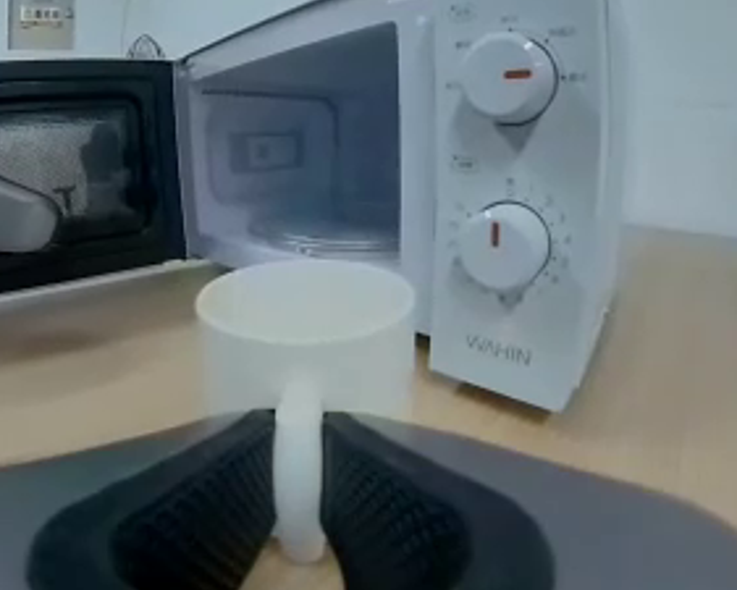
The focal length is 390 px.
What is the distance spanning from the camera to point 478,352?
212mm

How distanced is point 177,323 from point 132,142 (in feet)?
0.710

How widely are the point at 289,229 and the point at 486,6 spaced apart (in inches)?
12.12

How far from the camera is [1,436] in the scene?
0.544 feet

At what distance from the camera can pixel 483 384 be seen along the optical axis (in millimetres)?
217

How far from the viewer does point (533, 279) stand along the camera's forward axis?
0.176 metres

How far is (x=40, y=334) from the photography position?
0.274m

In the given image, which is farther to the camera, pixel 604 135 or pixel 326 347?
pixel 604 135

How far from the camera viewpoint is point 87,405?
8.03 inches

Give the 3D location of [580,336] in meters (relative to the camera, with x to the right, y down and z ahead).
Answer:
(0.098, 0.022, 0.180)

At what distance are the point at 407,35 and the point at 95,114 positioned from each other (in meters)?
0.333

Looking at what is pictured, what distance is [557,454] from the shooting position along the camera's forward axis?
189 millimetres

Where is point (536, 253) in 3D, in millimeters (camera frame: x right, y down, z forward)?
(72, -16, 167)

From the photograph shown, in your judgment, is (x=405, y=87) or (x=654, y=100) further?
(x=654, y=100)

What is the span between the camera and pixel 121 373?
0.779 feet

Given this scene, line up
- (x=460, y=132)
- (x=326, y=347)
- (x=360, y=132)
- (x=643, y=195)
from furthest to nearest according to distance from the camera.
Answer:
(x=643, y=195) > (x=360, y=132) > (x=460, y=132) > (x=326, y=347)

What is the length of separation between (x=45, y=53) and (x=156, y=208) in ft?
8.713
